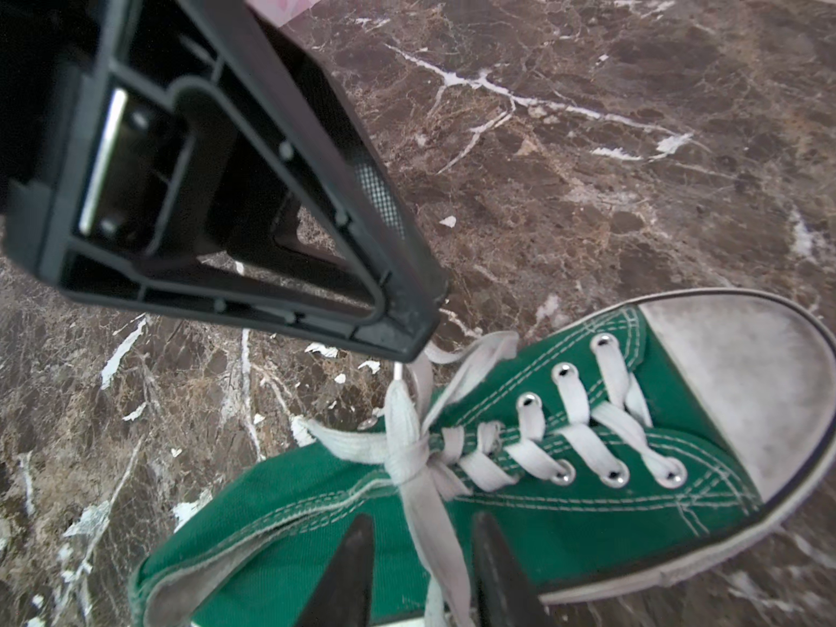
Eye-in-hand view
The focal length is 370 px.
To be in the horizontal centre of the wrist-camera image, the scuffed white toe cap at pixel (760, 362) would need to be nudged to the left.
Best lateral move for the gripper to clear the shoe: left.
